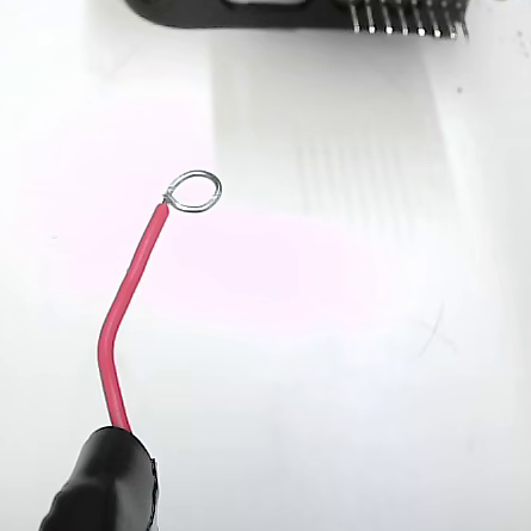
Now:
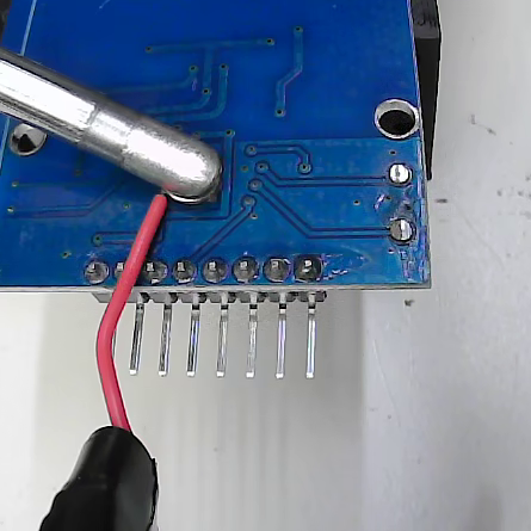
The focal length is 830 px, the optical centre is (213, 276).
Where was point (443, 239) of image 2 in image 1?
[472, 69]
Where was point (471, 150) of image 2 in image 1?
[481, 29]
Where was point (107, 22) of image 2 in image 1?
out of view
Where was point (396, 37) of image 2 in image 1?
out of view
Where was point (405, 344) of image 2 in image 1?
[461, 119]
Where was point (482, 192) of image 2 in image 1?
[491, 49]
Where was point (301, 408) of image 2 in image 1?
[405, 149]
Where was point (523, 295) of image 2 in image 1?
[525, 100]
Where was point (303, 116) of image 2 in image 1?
out of view
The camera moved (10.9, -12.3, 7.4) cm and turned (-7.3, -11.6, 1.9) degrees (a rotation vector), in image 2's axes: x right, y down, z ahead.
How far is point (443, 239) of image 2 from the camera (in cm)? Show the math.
Match in image 1: (472, 69)
Lens distortion: too large to triangulate
Depth ≈ 21.0 cm
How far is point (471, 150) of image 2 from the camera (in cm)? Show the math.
Match in image 1: (481, 29)
Lens distortion: too large to triangulate
Depth ≈ 21.8 cm
